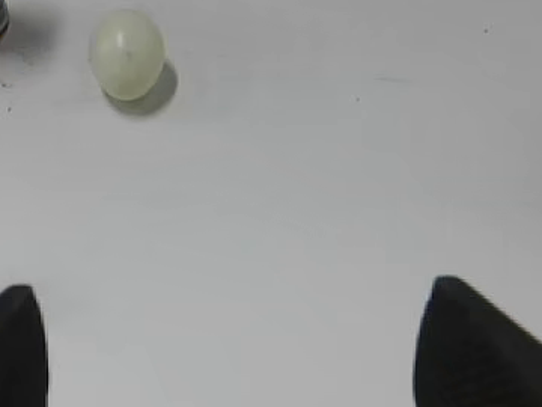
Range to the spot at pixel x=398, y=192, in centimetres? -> roughly 41.8 cm
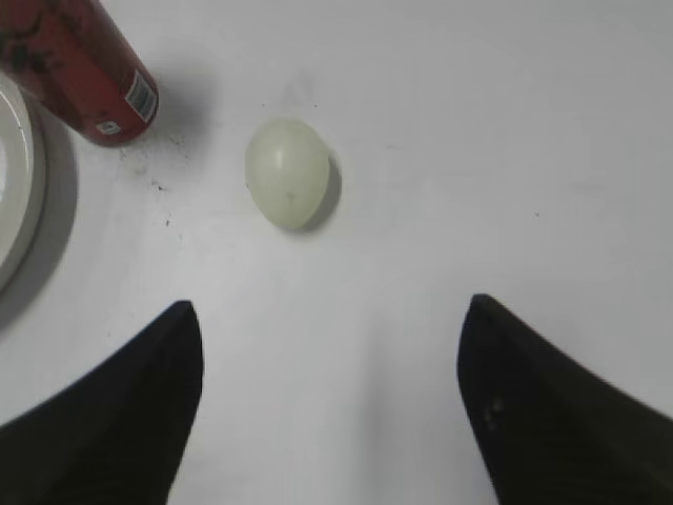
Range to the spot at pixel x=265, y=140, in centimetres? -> roughly 26.9 cm
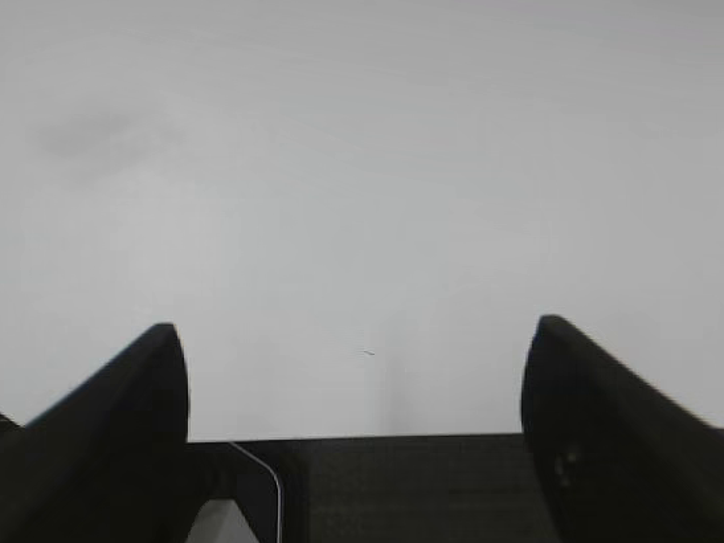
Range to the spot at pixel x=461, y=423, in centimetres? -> roughly 29.0 cm
